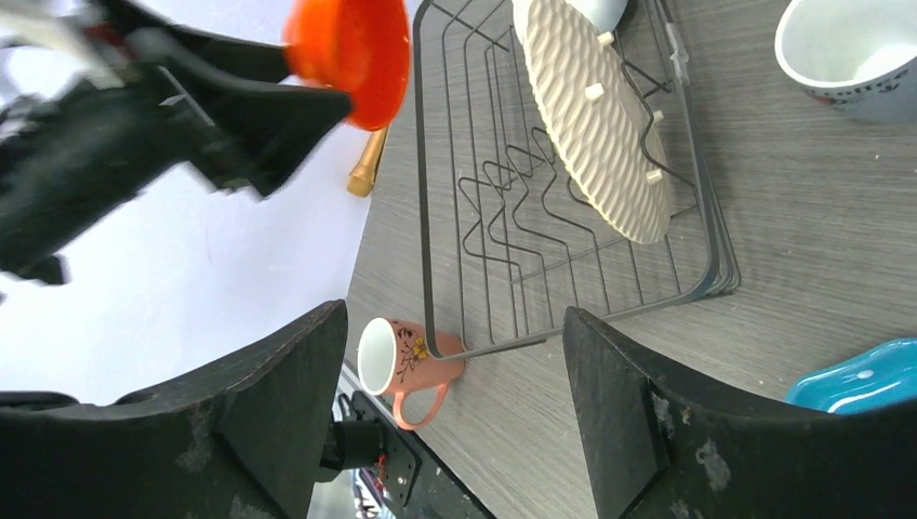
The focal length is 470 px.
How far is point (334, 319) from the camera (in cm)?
13.6
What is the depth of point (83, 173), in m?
0.234
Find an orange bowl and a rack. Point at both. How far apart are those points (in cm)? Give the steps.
Orange bowl: at (345, 35), depth ≈ 29.6 cm
Rack: at (527, 256), depth ≈ 49.1 cm
Offset in the image plane ≈ 19.9 cm
Depth offset = 49.1 − 29.6 = 19.5 cm
Total distance = √(offset in the image plane² + depth offset²) = √(19.9² + 19.5²) = 27.9 cm
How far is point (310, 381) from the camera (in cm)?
11.6
